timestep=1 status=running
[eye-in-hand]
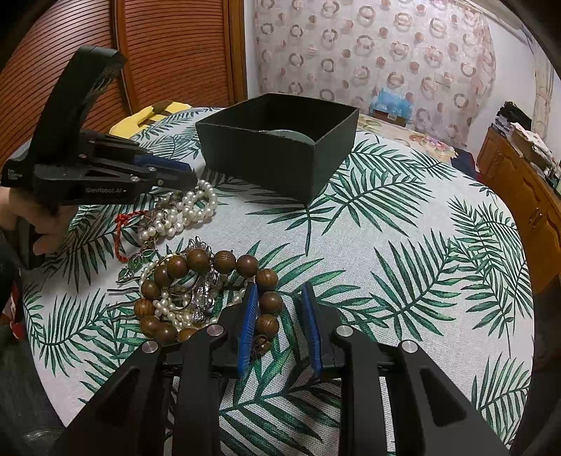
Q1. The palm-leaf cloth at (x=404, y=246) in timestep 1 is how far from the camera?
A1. about 15.0cm

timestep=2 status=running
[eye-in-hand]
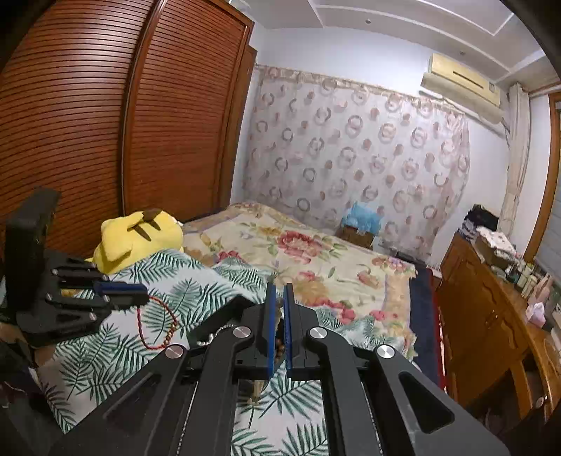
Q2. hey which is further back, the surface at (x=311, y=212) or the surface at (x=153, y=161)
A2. the surface at (x=311, y=212)

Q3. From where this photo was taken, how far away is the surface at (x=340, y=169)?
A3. about 196.8cm

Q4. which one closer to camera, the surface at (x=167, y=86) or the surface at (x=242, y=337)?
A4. the surface at (x=242, y=337)

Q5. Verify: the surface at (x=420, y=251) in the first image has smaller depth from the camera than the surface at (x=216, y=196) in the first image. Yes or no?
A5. yes

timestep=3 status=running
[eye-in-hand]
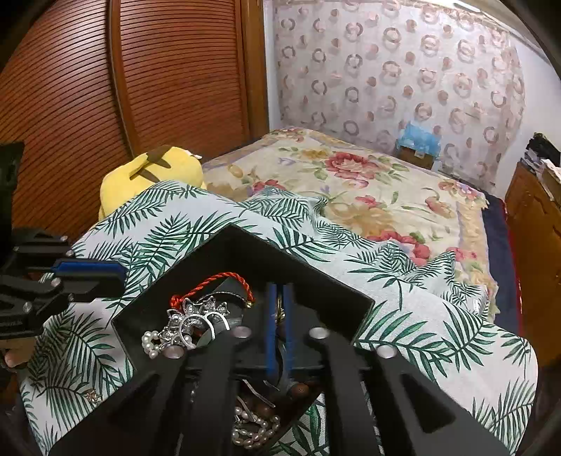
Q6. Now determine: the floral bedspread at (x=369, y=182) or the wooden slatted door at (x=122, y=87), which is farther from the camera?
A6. the floral bedspread

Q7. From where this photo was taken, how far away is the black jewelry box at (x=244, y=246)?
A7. about 16.8cm

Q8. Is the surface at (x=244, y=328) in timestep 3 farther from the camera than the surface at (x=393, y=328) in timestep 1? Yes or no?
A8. no

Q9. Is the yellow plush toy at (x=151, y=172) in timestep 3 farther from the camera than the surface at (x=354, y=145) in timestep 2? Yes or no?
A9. no

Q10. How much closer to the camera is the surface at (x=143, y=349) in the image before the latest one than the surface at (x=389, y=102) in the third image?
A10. 111.0cm

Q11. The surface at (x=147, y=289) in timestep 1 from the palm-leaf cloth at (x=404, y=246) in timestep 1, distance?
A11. about 18.4cm

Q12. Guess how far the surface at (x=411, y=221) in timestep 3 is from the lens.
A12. about 66.9cm

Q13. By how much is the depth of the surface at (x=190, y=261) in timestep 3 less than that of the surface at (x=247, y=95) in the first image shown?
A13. 182.4cm

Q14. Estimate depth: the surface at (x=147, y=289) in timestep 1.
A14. about 11.1cm

